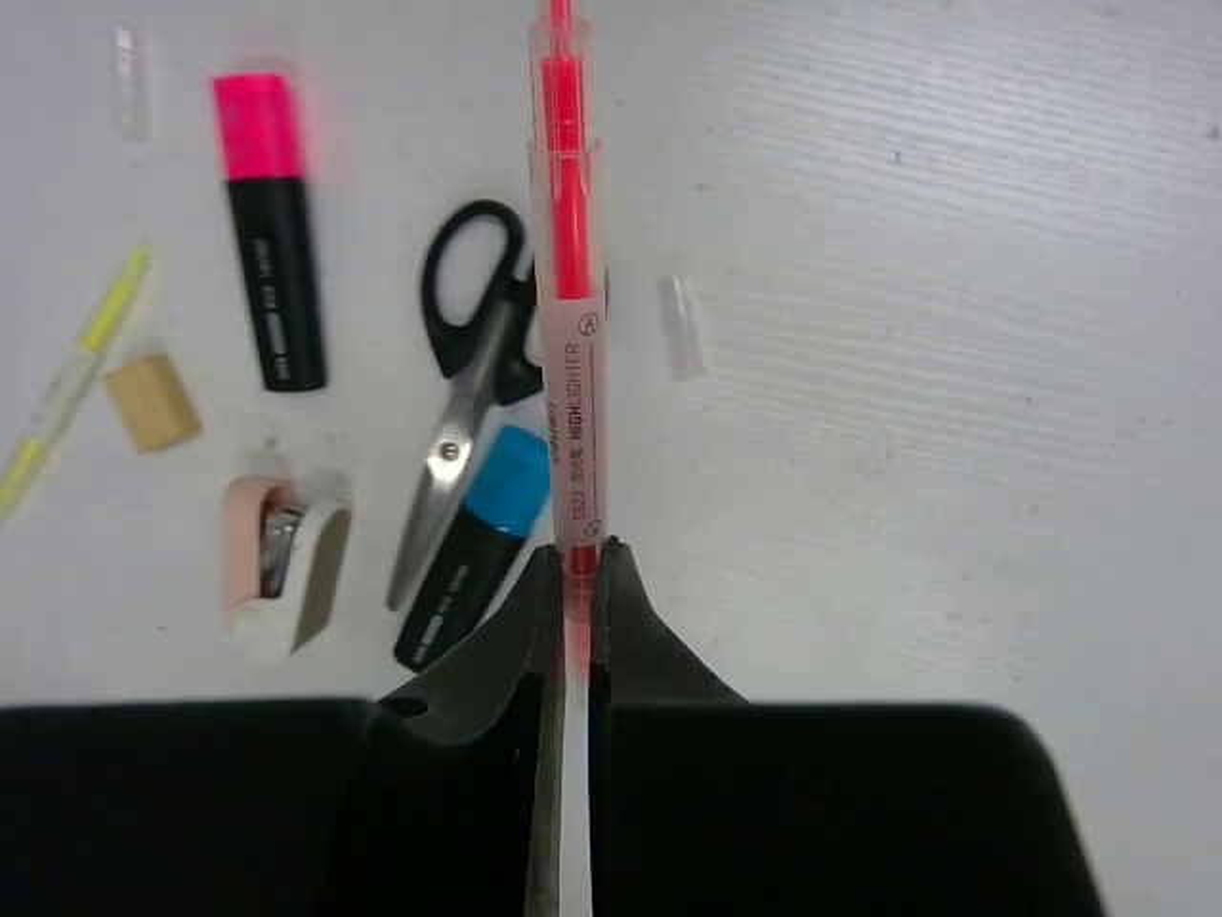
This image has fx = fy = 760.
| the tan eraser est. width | 25 mm. |
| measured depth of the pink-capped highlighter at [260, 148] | 246 mm. |
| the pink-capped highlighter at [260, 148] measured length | 104 mm. |
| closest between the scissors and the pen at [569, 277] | The pen. |
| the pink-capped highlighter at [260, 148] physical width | 25 mm. |
